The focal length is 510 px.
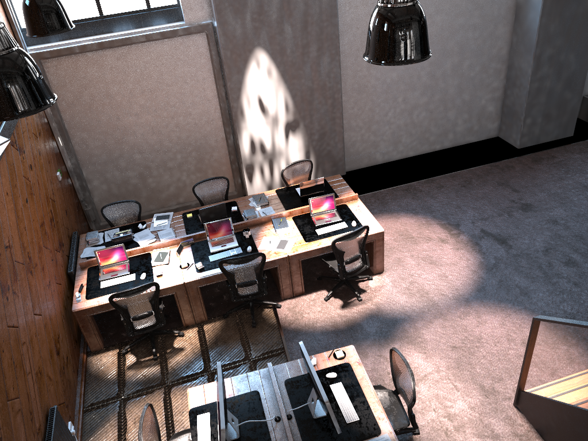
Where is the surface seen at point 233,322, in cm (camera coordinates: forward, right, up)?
(678, -81, -136)

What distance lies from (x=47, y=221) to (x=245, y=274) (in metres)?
2.62

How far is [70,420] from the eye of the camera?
5508 millimetres

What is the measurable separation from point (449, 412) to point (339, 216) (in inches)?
117

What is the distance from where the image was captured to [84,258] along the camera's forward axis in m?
7.05

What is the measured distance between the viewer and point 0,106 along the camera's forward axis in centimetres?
283

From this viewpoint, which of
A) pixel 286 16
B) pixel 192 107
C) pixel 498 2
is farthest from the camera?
pixel 498 2

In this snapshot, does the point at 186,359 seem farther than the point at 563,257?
No

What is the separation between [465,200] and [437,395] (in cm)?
406

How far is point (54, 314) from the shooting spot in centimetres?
584

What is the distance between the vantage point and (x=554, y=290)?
669cm

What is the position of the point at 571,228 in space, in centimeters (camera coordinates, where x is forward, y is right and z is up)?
(774, 422, -12)

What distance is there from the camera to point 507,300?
21.7 feet

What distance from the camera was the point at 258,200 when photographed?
7.79 meters

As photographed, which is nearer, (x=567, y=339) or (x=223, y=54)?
(x=567, y=339)

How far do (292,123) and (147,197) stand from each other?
2.87 m

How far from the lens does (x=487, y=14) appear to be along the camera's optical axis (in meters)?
9.03

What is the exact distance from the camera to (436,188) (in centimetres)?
905

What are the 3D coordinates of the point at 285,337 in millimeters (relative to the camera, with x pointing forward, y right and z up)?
(6464, -106, -1483)

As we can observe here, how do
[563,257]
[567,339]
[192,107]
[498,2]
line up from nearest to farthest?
1. [567,339]
2. [563,257]
3. [192,107]
4. [498,2]

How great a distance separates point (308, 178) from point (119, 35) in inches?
141

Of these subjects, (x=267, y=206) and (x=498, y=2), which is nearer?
(x=267, y=206)

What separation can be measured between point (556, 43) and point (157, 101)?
6.97 metres
